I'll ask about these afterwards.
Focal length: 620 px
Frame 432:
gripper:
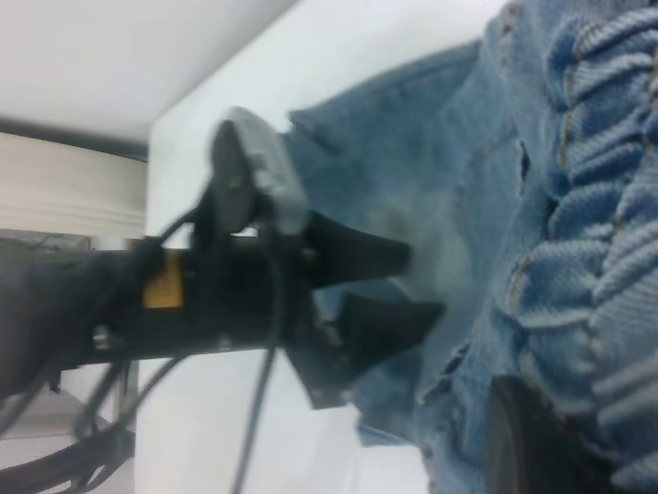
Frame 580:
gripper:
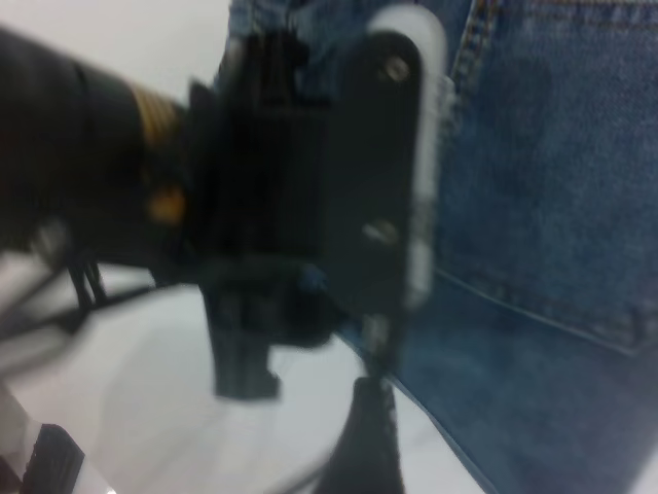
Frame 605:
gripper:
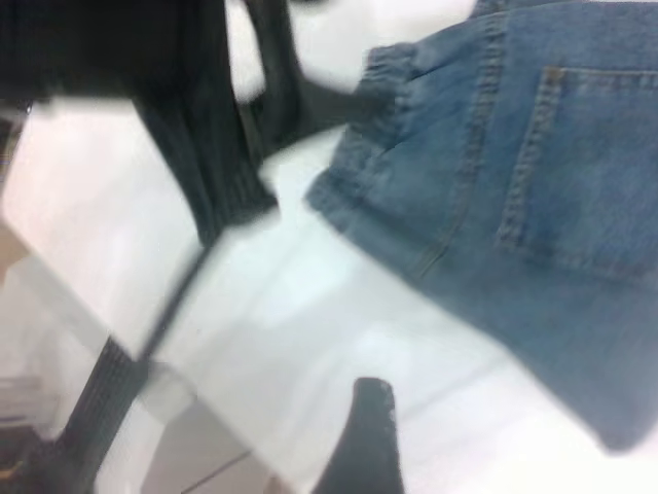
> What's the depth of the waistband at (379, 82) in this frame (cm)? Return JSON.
{"result_cm": 50.5}
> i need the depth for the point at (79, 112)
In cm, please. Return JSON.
{"result_cm": 87.9}
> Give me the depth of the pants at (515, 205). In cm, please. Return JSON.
{"result_cm": 43.2}
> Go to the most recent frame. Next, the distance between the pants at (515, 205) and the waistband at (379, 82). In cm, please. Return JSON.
{"result_cm": 15.4}
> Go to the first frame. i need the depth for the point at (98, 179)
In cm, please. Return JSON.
{"result_cm": 121.7}
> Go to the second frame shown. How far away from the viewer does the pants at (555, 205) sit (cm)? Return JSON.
{"result_cm": 26.8}
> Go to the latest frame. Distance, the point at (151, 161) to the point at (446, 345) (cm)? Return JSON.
{"result_cm": 44.7}
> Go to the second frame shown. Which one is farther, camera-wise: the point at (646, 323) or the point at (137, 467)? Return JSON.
{"result": "point at (137, 467)"}
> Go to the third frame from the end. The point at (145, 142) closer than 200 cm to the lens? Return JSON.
{"result": true}
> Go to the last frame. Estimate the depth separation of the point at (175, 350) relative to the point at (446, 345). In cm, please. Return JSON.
{"result_cm": 21.0}
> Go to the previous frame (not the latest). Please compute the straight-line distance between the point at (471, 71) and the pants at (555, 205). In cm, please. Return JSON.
{"result_cm": 7.6}
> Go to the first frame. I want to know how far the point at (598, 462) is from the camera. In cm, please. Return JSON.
{"result_cm": 11.6}
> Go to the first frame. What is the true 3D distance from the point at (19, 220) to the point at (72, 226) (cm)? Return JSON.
{"result_cm": 9.3}
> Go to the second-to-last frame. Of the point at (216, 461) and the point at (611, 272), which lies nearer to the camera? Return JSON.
{"result": "point at (611, 272)"}
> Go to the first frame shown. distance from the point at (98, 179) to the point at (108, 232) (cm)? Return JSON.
{"result_cm": 10.6}
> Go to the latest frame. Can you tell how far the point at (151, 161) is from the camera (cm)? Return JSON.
{"result_cm": 75.7}
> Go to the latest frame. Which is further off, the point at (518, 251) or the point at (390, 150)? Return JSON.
{"result": "point at (390, 150)"}
